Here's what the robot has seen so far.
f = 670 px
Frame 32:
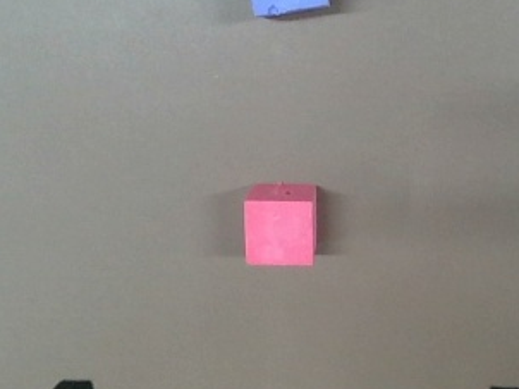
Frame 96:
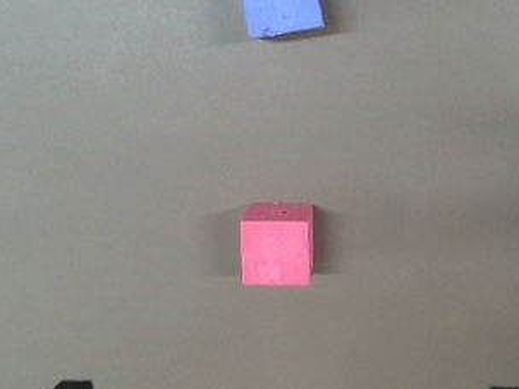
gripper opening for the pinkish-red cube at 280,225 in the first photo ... 6.5 cm
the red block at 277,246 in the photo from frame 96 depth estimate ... 58.6 cm
